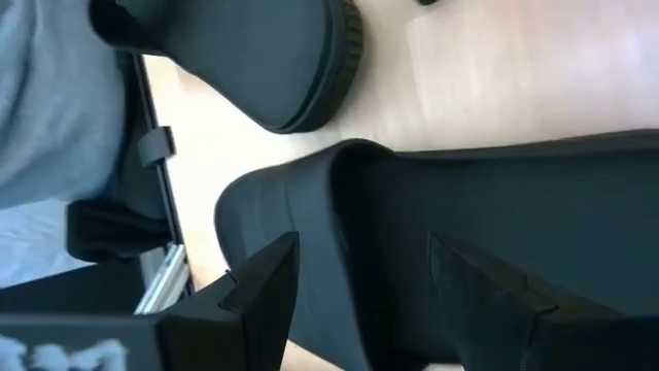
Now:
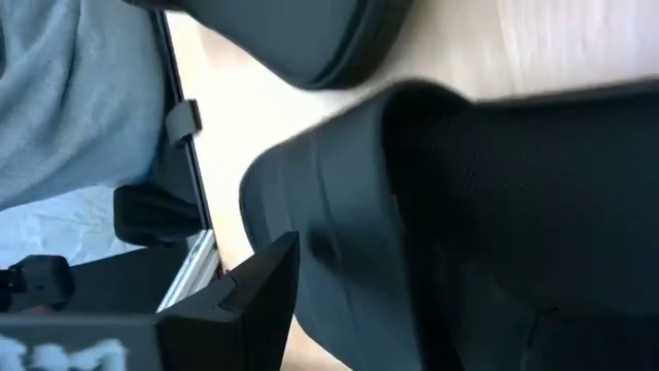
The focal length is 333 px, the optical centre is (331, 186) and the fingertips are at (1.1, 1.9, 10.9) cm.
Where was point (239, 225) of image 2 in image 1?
[213, 240]
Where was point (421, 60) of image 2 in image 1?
[363, 117]
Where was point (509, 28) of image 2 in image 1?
[424, 97]
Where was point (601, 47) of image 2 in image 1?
[480, 114]
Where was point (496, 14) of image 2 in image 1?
[415, 87]
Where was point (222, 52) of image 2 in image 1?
[198, 87]
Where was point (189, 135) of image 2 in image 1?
[163, 158]
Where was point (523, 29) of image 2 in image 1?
[433, 99]
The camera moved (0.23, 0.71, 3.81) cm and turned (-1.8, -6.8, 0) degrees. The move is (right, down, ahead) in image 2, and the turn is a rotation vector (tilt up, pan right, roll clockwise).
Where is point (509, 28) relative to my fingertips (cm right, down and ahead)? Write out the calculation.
Same point in image 1: (424, 97)
Lens distortion: small
With the camera's turn undone = (424, 97) rotated by (1.8, 6.8, 0) degrees = (469, 82)
Disparity in y = 82 - 28 = 54 px
Pixels from centre = 82 - 186 = -104 px
Depth = (focal length × move down - pixels from centre × move ahead) / disparity = (333 × 0.71 - (-104) × 3.81) / 54 = (236.43 - (-396.24)) / 54 = 632.67 / 54 = 11.7 cm
Right of the camera = (x - centre x) × depth / focal length = (509 - 331) × 11.7 / 333 = 6.3 cm
Down from the camera = (y - centre y) × depth / focal length = (28 - 186) × 11.7 / 333 = -5.6 cm
Offset = (right, down, depth) - fingertips = (6.3, -5.6, 11.7) - (1.1, 1.9, 10.9) = (5.2, -7.5, 0.8) cm
Would the fingertips close on that exact spot? no
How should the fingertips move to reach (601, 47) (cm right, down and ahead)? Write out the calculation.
Same point in image 1: (480, 114)
Lens distortion: small
With the camera's turn undone = (480, 114) rotated by (1.8, 6.8, 0) degrees = (532, 98)
Disparity in x = 532 - 601 = -69 px
Pixels from centre = 532 - 331 = 201 px
Depth = (focal length × move right - pixels from centre × move ahead) / disparity = (333 × 0.23 - 201 × 3.81) / (-69) = (76.59 - 765.81) / (-69) = -689.22 / (-69) = 10.0 cm
Right of the camera ≈ 8.3 cm
Down from the camera ≈ -4.2 cm
Offset = (right, down, depth) - fingertips = (8.3, -4.2, 10.0) - (1.1, 1.9, 10.9) = (7.2, -6.1, -0.9) cm
Would the fingertips close on that exact spot? no
